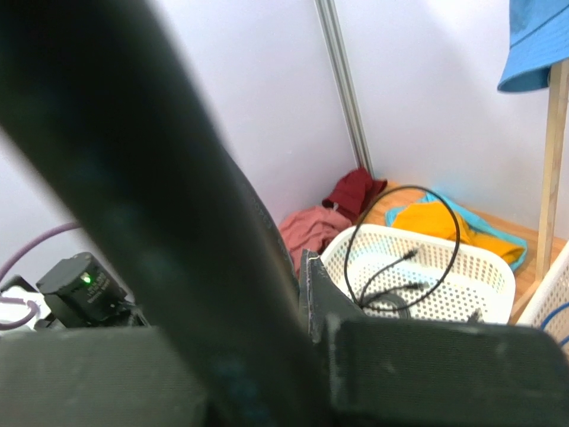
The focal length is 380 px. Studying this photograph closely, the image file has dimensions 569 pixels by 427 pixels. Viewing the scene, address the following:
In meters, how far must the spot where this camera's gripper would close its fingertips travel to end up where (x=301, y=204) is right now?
0.930

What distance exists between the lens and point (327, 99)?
100.9cm

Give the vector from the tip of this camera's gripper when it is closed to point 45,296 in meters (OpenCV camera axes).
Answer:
(-0.223, 0.060, 0.206)

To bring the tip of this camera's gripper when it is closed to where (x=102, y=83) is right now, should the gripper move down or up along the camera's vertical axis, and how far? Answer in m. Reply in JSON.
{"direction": "up", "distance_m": 0.030}

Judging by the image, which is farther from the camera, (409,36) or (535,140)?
(409,36)

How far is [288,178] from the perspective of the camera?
40.19 inches

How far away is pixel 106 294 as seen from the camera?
37.8 centimetres

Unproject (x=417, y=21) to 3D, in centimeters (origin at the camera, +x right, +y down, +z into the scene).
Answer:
(26.3, -37.8, 74.3)

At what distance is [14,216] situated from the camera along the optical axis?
0.702 m

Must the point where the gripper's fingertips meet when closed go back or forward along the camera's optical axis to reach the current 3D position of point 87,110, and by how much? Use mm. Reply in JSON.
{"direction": "back", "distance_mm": 111}

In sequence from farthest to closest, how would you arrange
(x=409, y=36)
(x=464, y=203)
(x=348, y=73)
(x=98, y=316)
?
(x=348, y=73) > (x=464, y=203) > (x=409, y=36) > (x=98, y=316)

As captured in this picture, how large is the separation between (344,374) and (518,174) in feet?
2.860

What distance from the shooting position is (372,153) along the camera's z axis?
3.606ft

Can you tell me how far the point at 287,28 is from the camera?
878mm

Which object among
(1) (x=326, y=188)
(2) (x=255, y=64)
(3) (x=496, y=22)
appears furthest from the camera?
(1) (x=326, y=188)

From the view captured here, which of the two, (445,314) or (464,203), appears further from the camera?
(464,203)

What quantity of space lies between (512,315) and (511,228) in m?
0.256

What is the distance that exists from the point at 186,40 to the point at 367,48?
41.1 cm

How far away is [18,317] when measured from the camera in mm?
504

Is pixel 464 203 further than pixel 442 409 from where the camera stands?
Yes

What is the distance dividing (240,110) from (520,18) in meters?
0.584

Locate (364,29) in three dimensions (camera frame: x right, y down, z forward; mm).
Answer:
(182, -417, 861)

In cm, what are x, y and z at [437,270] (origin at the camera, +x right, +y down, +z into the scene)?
(30.7, 11.5, 75.9)

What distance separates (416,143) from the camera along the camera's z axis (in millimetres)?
937

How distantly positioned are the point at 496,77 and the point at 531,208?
288 mm

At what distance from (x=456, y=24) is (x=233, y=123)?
19.40 inches

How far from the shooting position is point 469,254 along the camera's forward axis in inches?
26.80
